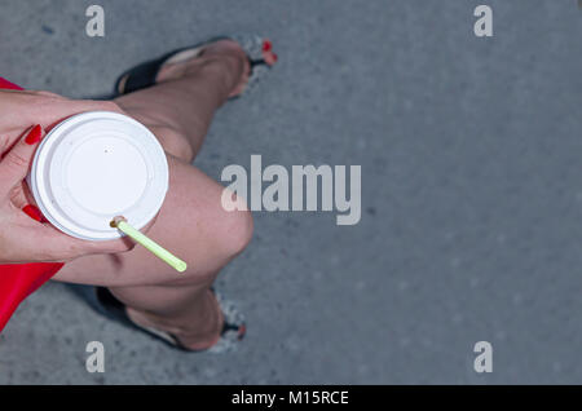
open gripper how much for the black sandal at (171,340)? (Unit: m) Approx. 0.083 m
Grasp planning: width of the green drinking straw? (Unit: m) Approx. 0.006 m
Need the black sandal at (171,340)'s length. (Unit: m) Approx. 0.210 m
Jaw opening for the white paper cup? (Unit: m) Approx. 0.093 m
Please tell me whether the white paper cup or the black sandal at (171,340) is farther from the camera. The black sandal
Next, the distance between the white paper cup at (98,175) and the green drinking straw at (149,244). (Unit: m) Approx. 0.057 m
